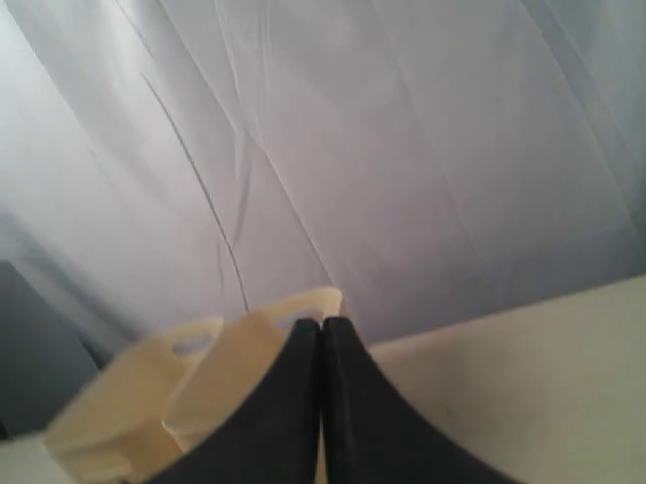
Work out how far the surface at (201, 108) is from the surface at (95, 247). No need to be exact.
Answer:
The distance is about 15 inches.
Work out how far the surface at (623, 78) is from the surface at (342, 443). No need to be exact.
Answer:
The distance is about 29 inches.
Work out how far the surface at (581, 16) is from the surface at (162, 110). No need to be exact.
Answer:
The distance is about 25 inches.
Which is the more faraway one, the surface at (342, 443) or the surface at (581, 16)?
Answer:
The surface at (581, 16) is the farther one.
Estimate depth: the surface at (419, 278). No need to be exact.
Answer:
Depth: 33 inches.
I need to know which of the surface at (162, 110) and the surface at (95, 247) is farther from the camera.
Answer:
Probably the surface at (95, 247).
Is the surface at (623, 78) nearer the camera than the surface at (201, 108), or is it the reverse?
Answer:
The surface at (623, 78) is closest.
